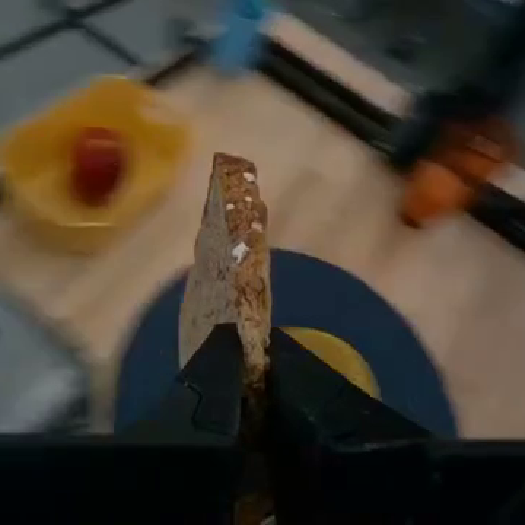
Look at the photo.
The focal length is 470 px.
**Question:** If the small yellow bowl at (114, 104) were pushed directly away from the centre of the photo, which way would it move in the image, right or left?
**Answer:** left

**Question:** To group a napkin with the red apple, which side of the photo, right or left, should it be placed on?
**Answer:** left

